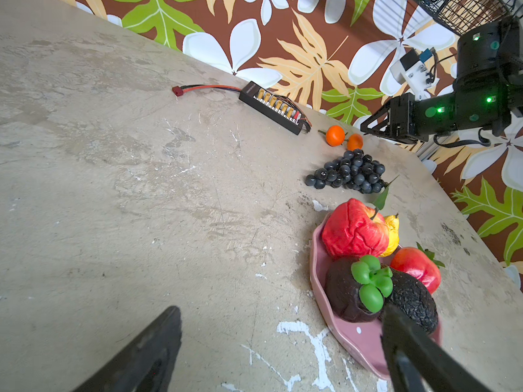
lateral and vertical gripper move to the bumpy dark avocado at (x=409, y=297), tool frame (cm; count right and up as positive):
[+13.3, -10.6]
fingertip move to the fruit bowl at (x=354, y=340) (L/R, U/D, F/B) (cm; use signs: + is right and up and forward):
[+7.6, -14.2, +7.9]
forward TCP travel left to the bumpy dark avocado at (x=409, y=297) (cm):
9.8
